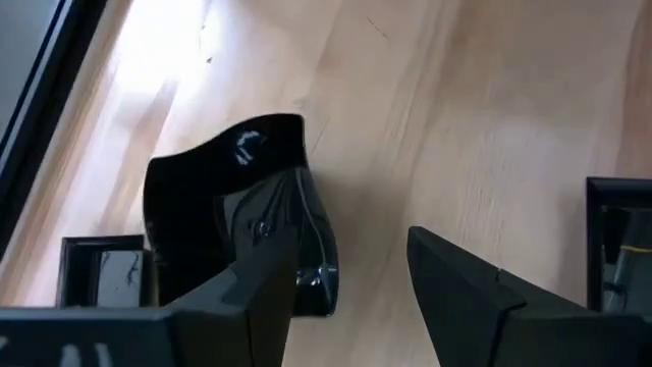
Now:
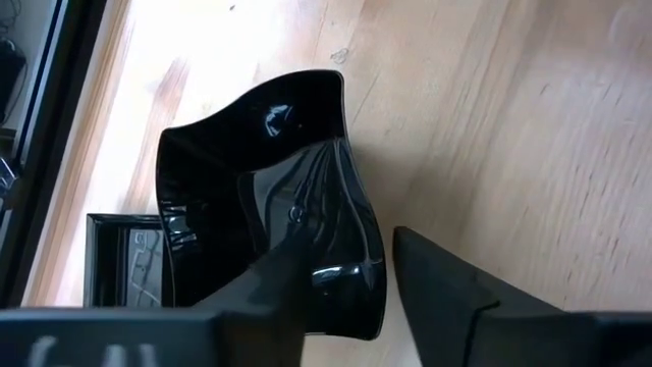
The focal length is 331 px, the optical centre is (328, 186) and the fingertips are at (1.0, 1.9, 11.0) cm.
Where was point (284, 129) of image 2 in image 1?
[254, 160]
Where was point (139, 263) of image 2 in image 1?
[112, 281]
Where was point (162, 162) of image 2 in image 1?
[148, 187]
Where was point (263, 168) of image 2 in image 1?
[235, 192]
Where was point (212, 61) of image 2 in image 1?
[190, 103]
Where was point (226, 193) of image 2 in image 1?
[205, 213]
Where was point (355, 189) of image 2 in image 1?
[314, 207]
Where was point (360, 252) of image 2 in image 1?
[319, 260]
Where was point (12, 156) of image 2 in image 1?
out of view
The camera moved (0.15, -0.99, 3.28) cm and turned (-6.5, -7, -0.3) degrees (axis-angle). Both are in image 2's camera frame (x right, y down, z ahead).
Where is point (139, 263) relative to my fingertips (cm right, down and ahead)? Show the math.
In image 1: (112, 281)
Lens distortion: small
With the camera's turn undone = (112, 281) rotated by (6.5, 7, 0.3) degrees = (170, 236)
Parallax in x = 170 − 139 = 31 px
Pixels from centre = 170 − 328 = -158 px
Depth = (focal length × move right − pixels from centre × move ahead) ÷ parallax = (331 × 0.15 − (-158) × 3.28) ÷ 31 = (49.65 − (-518.24)) ÷ 31 = 567.89 ÷ 31 = 18.3 cm
Right of the camera ≈ -10.6 cm
Down from the camera ≈ 4.3 cm
Offset = (right, down, depth) − fingertips = (-10.6, 4.3, 18.3) − (1.0, 1.9, 11.0) = (-11.6, 2.4, 7.3) cm
Between the fingers? no
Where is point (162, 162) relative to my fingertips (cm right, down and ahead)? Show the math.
In image 1: (148, 187)
Lens distortion: small
With the camera's turn undone = (148, 187) rotated by (6.5, 7, 0.3) degrees = (197, 149)
Parallax in x = 197 − 162 = 35 px
Pixels from centre = 197 − 328 = -131 px
Depth = (focal length × move right − pixels from centre × move ahead) ÷ parallax = (331 × 0.15 − (-131) × 3.28) ÷ 35 = (49.65 − (-429.68)) ÷ 35 = 479.33 ÷ 35 = 13.7 cm
Right of the camera = (x − centre x) × depth ÷ focal length = (162 − 328) × 13.7 ÷ 331 = -6.9 cm
Down from the camera = (y − centre y) × depth ÷ focal length = (162 − 186) × 13.7 ÷ 331 = -1.0 cm
Offset = (right, down, depth) − fingertips = (-6.9, -1.0, 13.7) − (1.0, 1.9, 11.0) = (-7.9, -2.9, 2.7) cm
Between the fingers? no
